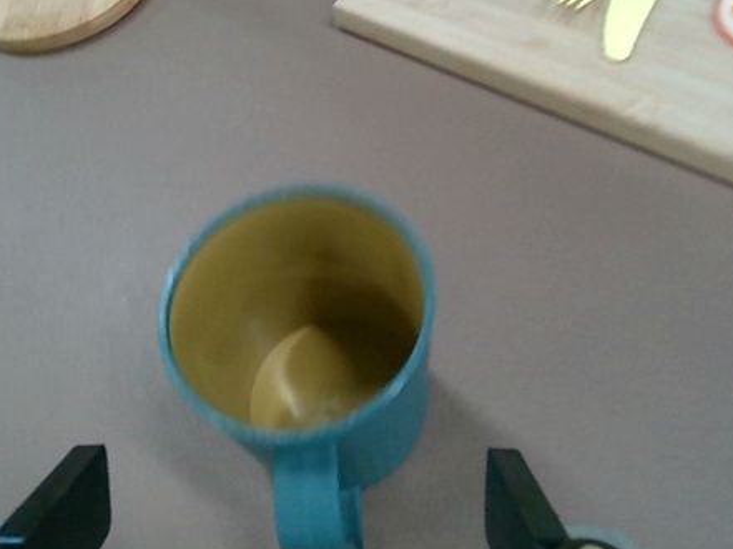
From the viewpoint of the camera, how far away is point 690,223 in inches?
11.82

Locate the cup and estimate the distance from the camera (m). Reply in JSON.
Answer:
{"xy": [298, 320], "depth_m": 0.262}

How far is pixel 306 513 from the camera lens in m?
0.173

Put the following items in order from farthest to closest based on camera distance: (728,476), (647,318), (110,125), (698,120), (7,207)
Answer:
(110,125), (7,207), (698,120), (647,318), (728,476)

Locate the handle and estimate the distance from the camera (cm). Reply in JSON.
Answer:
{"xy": [314, 518], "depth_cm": 17.3}

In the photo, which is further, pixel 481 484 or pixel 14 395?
pixel 14 395

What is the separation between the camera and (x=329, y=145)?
0.343m

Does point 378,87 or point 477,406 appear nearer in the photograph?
point 477,406

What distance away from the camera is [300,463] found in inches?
6.89

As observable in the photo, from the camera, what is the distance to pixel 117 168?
13.75 inches

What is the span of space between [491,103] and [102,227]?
8.56 inches

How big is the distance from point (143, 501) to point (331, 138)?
7.84 inches

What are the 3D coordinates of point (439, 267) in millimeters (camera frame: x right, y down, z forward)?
(33, -4, 300)

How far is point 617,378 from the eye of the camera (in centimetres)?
26.7

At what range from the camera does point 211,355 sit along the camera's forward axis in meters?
0.226

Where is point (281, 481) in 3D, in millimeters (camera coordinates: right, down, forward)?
(-23, 56, 175)

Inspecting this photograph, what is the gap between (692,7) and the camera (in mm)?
347

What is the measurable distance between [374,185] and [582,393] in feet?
0.455

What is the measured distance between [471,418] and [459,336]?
3.6cm
